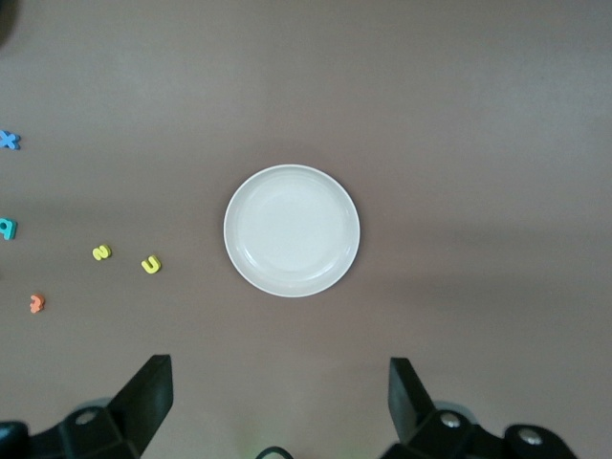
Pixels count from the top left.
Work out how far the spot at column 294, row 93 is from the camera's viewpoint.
approx. 0.517 meters
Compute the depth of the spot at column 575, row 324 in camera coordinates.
approx. 0.578 meters
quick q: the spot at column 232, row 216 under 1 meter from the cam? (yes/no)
yes
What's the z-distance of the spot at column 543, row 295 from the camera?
approx. 0.569 meters
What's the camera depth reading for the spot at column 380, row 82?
approx. 0.508 meters
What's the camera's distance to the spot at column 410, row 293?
approx. 0.578 meters
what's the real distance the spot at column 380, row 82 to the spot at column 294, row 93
approx. 0.120 meters
